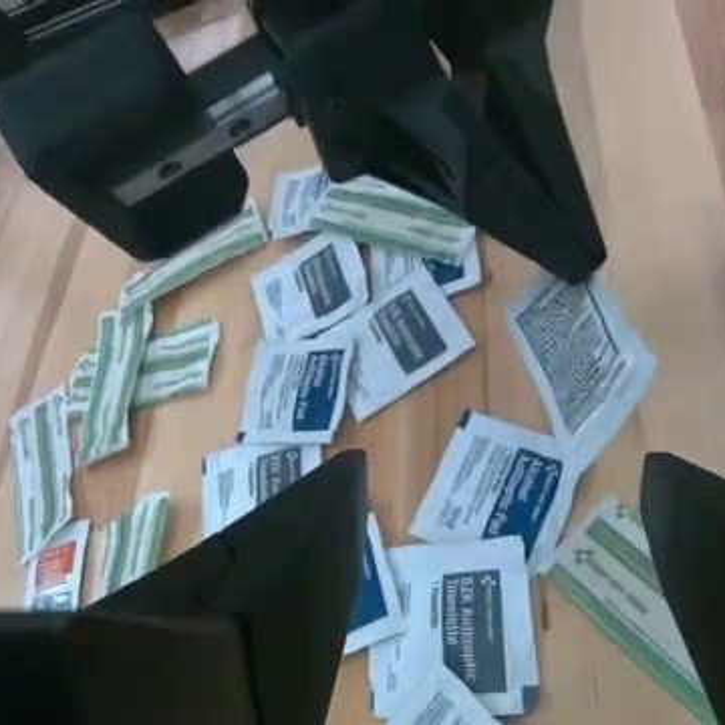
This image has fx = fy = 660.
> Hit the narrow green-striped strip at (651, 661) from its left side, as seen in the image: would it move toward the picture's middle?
no
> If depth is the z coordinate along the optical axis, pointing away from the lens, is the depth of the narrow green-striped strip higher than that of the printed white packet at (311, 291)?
no
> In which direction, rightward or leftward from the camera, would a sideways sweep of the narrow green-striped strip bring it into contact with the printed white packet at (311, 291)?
leftward
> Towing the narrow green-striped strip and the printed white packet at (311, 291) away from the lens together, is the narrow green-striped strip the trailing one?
yes
